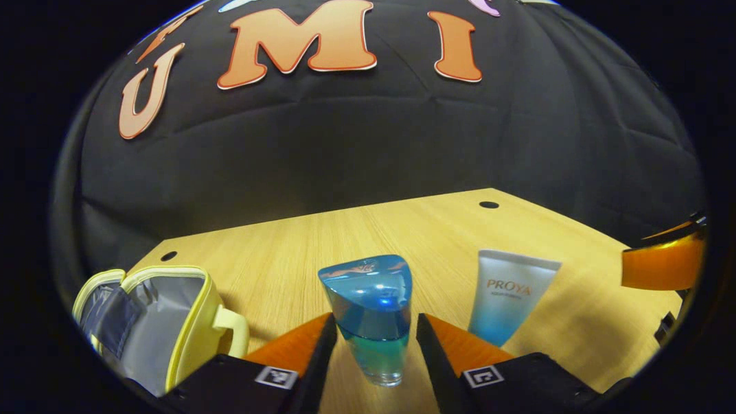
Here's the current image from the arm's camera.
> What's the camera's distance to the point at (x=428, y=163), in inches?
22.9 inches.
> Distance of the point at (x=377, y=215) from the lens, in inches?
20.8 inches.
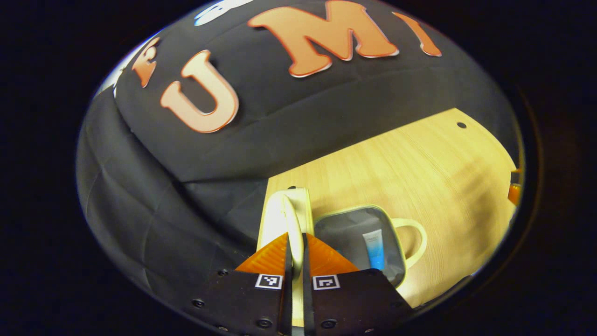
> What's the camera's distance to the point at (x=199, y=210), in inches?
27.1 inches.
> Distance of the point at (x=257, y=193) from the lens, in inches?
32.7 inches.
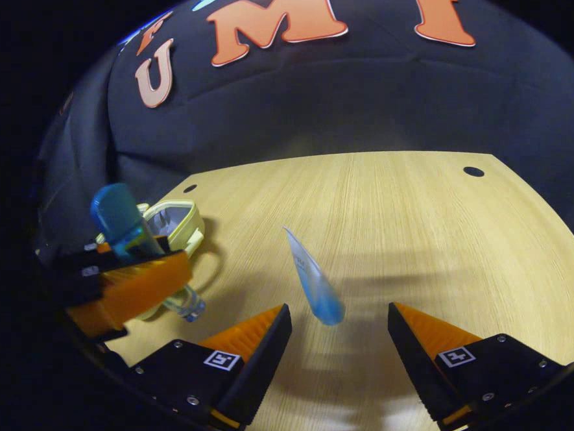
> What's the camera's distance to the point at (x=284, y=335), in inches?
5.0 inches.
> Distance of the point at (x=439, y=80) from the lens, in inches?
10.9 inches.
